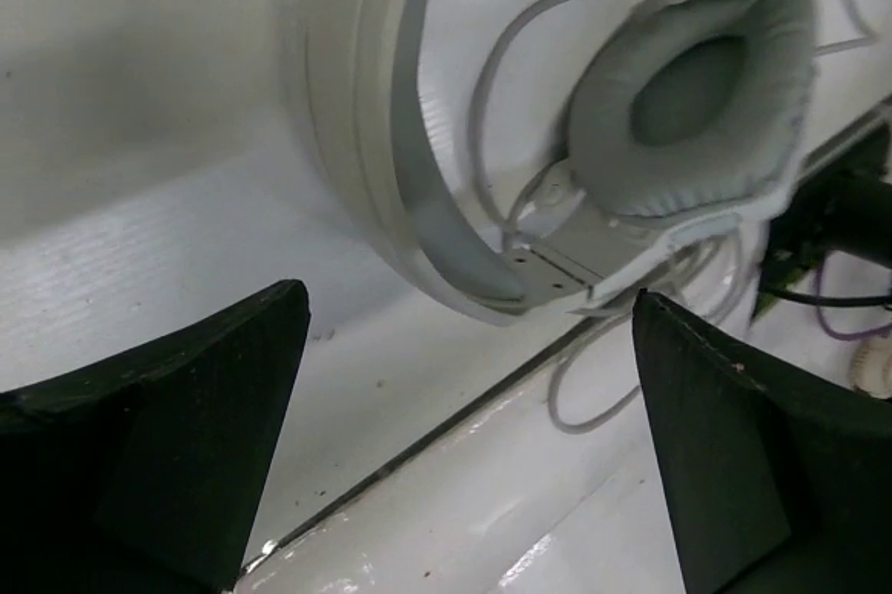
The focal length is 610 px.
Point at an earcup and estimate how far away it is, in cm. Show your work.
Location: (687, 109)
Opposite edges: (570, 116), (809, 94)
Size in pixels = sqrt((809 - 570)^2 + (116 - 94)^2) = 240 px
Actual size ≈ 8.8 cm
Distance = focal length * actual size / size in pixels = 610 * 8.8 / 240 = 22.4 cm
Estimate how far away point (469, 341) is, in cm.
27.7
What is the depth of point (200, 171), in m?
0.17
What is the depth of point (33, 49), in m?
0.14
